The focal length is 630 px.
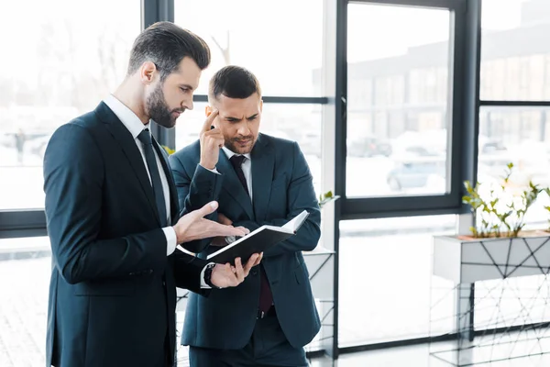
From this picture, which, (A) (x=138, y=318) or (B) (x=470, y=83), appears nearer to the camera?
(A) (x=138, y=318)

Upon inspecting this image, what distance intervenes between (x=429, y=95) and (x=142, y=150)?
2900 millimetres

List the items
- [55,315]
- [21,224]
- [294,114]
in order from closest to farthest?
[55,315]
[21,224]
[294,114]

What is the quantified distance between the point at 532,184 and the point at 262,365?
259cm

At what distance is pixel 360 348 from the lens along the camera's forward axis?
409 centimetres

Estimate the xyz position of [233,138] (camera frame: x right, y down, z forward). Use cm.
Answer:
(-14, -15, 209)

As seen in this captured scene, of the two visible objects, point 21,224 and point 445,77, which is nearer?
point 21,224

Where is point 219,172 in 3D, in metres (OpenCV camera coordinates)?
(-0.18, -0.03, 2.04)

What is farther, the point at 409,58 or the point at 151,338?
the point at 409,58

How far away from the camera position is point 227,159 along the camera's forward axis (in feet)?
6.91

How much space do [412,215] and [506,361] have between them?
1068 millimetres

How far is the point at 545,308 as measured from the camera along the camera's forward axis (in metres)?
4.59

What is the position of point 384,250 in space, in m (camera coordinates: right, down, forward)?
(0.73, 0.44, 4.21)

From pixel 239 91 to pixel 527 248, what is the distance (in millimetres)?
2555

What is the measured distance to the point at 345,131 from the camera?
387 cm

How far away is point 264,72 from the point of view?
3787 millimetres

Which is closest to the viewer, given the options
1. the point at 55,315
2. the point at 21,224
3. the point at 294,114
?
the point at 55,315

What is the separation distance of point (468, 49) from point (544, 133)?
952 mm

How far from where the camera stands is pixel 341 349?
405 centimetres

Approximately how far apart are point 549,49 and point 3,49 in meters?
3.60

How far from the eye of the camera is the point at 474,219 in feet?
13.9

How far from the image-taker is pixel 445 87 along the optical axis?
423 cm

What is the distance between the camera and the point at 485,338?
4363 millimetres
